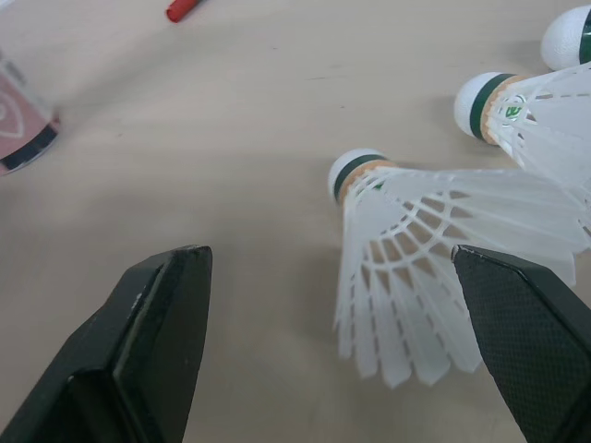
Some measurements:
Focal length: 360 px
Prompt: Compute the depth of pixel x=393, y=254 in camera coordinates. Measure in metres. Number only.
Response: 0.126

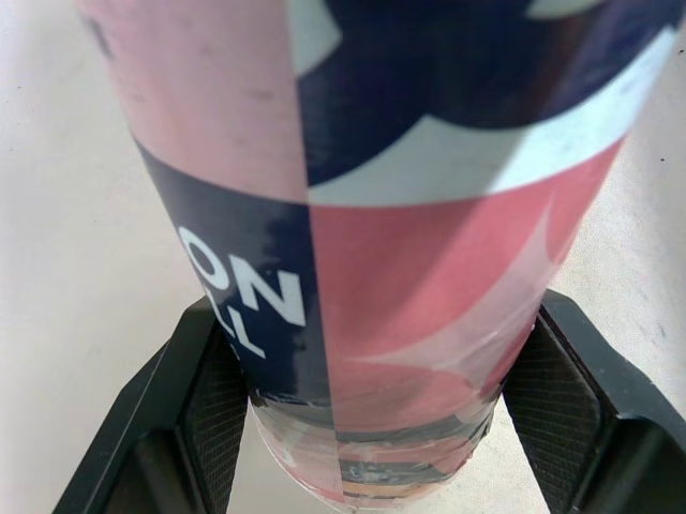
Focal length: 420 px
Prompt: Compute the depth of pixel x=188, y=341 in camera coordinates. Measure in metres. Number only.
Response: 0.067

